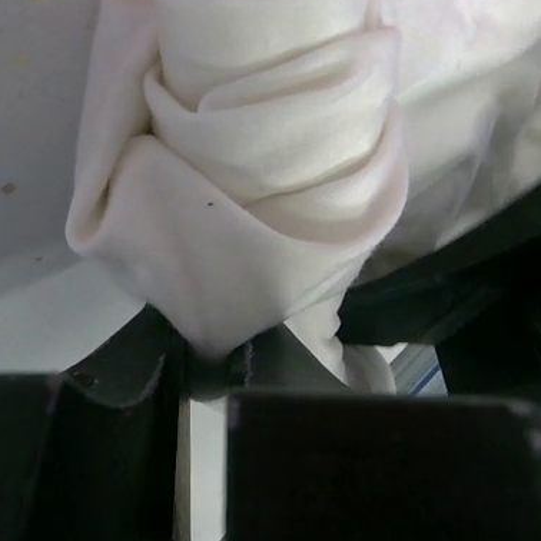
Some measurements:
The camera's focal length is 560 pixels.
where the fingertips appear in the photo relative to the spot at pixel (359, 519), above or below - above
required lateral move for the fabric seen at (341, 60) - right
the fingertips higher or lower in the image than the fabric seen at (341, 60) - lower
